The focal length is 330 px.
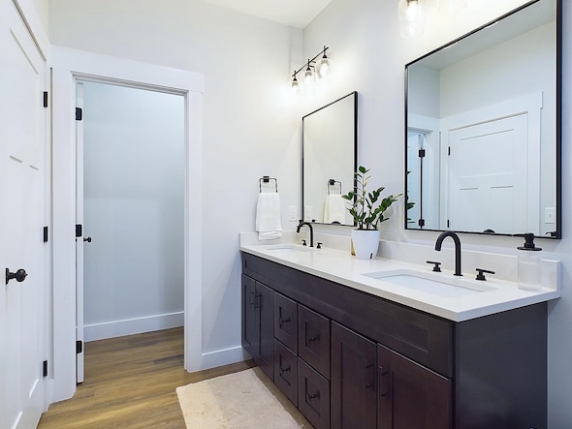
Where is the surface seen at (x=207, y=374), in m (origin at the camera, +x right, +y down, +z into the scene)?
(-0.57, 1.17, 2.40)

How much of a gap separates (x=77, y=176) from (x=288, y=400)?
1975mm

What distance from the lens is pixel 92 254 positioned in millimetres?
2983

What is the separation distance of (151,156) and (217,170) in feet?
3.49

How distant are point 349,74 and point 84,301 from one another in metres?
2.93

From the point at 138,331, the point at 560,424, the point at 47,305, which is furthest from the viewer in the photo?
the point at 138,331

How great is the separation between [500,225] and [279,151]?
1771mm

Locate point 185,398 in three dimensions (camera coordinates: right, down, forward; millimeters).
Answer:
(-630, 1157, 2073)

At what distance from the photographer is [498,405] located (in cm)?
109

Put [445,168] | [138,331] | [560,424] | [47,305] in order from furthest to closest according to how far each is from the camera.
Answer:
[138,331] → [47,305] → [445,168] → [560,424]

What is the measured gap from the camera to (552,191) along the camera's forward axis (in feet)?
4.08

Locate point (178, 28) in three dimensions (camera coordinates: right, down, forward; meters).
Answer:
(-0.78, -1.36, 2.40)

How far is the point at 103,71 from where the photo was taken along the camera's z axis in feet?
7.08

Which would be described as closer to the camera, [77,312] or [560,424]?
[560,424]

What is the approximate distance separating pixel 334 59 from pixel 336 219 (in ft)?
3.91

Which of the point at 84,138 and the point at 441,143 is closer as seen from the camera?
the point at 441,143

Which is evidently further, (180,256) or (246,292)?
(180,256)

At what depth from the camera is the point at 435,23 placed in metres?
1.70

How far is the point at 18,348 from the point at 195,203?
1.28 meters

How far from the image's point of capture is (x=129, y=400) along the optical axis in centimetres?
207

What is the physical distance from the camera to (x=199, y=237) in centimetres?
245

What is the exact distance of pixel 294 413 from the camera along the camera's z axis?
6.22 ft

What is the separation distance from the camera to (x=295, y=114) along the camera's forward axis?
9.26ft
